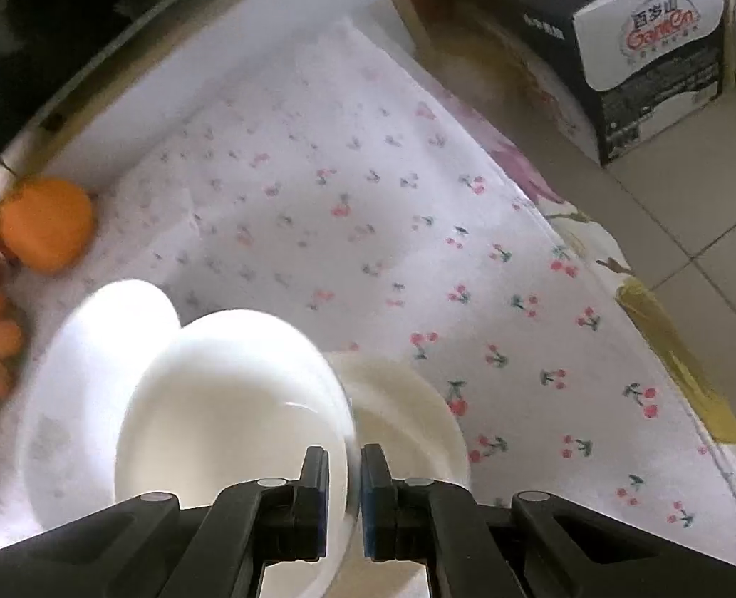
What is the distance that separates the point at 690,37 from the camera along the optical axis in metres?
0.508

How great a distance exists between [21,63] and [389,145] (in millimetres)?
334

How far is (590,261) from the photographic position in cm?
25.3

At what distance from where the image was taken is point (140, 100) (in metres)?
0.478

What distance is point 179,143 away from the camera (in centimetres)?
48.7

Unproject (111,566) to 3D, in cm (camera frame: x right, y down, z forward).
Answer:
(-3.5, 3.7, 6.0)

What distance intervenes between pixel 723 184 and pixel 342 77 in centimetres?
49.4

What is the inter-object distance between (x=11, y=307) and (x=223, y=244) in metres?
0.258

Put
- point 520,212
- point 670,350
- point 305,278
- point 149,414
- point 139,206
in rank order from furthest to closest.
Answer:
1. point 139,206
2. point 305,278
3. point 520,212
4. point 670,350
5. point 149,414

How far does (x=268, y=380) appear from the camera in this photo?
0.550 ft

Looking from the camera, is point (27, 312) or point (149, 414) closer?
point (149, 414)

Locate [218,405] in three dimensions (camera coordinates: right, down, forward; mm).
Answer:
(-51, 36, 174)

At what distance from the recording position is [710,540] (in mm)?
167

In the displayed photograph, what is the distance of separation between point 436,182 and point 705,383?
0.628 ft

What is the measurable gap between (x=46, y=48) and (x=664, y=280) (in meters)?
0.673

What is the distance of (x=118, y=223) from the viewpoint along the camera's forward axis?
1.538 ft

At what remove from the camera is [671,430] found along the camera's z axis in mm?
198

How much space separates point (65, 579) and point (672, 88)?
74.0 cm

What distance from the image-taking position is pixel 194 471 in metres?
0.174

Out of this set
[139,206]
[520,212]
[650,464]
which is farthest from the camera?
[139,206]

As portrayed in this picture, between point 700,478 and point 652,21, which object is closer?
point 700,478

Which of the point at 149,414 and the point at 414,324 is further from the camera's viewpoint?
the point at 414,324

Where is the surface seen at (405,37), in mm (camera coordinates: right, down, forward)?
(45, -296, 549)
